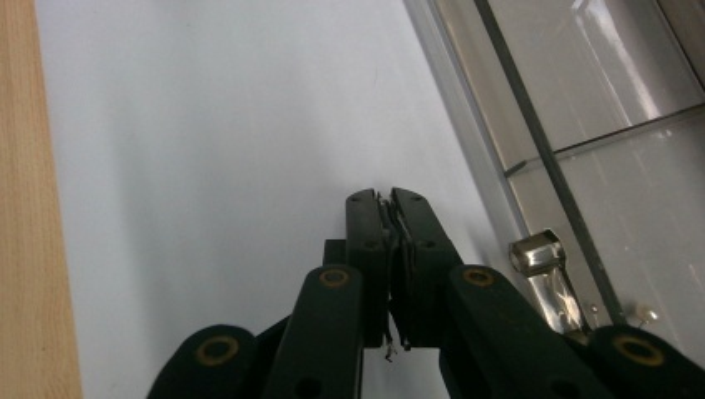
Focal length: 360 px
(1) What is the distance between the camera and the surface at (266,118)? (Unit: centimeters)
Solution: About 12.1 centimeters.
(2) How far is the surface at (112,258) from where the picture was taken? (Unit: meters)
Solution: Roughly 0.117 meters.
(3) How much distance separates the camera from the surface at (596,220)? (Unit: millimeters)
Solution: About 108 millimeters.
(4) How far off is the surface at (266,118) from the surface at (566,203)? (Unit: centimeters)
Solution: 9.9 centimeters or so.
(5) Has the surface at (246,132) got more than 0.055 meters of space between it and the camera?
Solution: yep
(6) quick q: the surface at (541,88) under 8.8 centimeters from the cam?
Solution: nope
